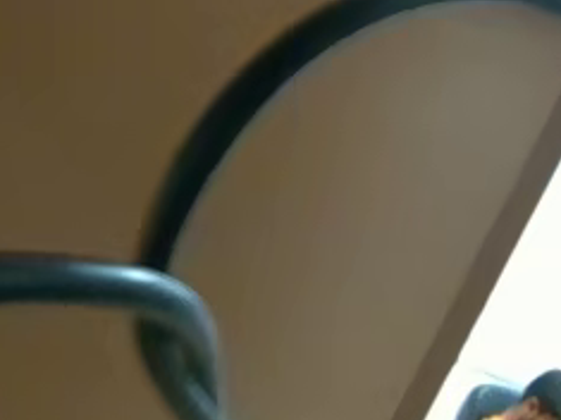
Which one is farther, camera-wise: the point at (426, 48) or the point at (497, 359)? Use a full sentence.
Of the point at (426, 48) and the point at (497, 359), the one with the larger depth is the point at (497, 359).

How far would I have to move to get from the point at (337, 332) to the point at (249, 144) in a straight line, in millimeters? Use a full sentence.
A straight line from the point at (337, 332) to the point at (249, 144) would be 220 mm long.

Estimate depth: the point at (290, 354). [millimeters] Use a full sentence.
Along the camera's viewing axis, the point at (290, 354) is 795 mm out.

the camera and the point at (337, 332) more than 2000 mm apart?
no

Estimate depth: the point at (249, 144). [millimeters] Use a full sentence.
The point at (249, 144) is at a depth of 738 mm.

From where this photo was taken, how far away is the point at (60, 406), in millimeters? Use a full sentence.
The estimated depth of the point at (60, 406) from the camera is 739 mm.

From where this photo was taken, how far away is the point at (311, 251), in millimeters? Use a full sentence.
The camera is separated from the point at (311, 251) by 778 mm.

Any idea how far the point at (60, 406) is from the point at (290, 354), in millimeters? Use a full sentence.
The distance of the point at (60, 406) from the point at (290, 354) is about 228 mm.

